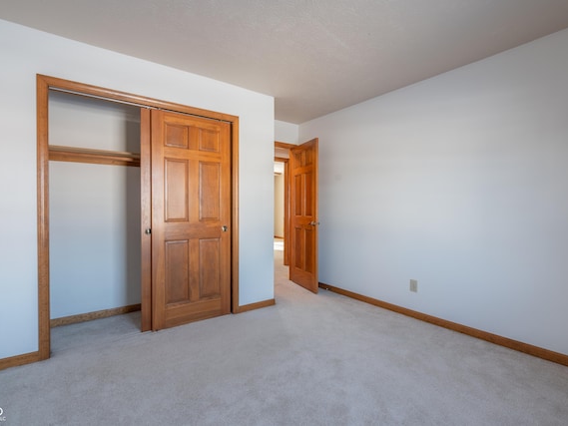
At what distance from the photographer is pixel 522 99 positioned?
244 cm

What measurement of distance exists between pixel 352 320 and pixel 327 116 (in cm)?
288

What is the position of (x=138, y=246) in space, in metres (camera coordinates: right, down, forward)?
(-1.74, 0.41, 3.60)

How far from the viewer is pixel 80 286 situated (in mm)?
3268

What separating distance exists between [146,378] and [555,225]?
3.30 m

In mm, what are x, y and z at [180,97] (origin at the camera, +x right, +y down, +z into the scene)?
(-1050, -1178, 3038)

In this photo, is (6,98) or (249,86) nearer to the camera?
(6,98)

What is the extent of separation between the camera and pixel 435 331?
9.35 ft

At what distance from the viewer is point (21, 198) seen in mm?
2318

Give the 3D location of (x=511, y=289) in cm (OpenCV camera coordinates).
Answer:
(199, 67, 250)

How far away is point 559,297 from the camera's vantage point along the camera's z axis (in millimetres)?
2250

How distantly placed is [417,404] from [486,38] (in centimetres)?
276

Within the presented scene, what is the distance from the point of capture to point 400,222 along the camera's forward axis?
11.2 feet

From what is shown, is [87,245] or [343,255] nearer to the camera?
[87,245]

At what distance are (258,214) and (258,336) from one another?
4.60 feet

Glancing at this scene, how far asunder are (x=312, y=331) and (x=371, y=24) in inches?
105

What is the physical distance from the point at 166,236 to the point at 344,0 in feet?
8.26

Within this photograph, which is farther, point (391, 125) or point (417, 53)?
point (391, 125)

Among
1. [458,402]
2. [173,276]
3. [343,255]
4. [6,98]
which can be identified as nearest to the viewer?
[458,402]

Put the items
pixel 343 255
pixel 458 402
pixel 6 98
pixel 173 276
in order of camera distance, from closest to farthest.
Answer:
1. pixel 458 402
2. pixel 6 98
3. pixel 173 276
4. pixel 343 255

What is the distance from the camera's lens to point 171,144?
3.02 m

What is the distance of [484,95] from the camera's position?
2.67 meters

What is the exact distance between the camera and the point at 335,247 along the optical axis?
4271 millimetres
